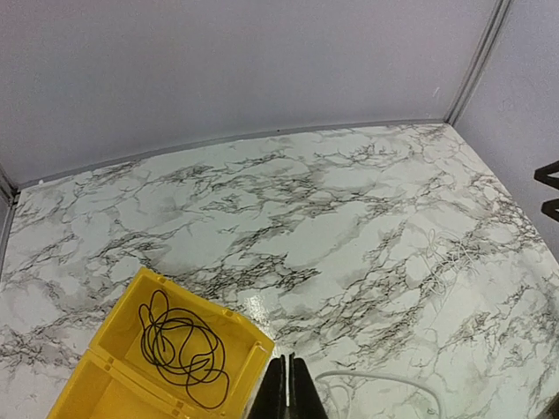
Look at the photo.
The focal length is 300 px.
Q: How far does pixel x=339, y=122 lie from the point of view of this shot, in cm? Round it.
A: 69 cm
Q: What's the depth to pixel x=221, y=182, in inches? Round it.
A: 21 in
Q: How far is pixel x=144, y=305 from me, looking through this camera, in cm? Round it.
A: 32 cm
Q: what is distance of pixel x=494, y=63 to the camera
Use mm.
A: 584 mm
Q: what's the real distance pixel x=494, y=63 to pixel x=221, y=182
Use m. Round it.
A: 0.76 m
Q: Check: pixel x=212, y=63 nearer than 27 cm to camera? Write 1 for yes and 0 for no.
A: 0
